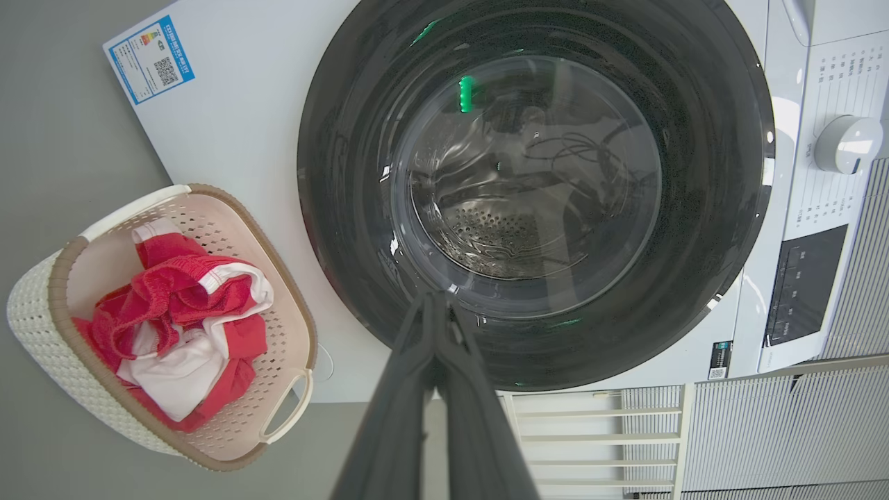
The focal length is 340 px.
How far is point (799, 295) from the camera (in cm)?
35.4
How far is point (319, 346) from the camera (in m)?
0.505
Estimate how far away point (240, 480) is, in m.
0.458
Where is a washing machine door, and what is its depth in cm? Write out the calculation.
Location: (694, 209)
Edges: (299, 195), (767, 195)
Size in the image = 767 - 299 = 468 px
Physical size ~ 42.6 cm
Depth = focal length * physical size / size in the image = 340 * 42.6 / 468 = 30.9 cm
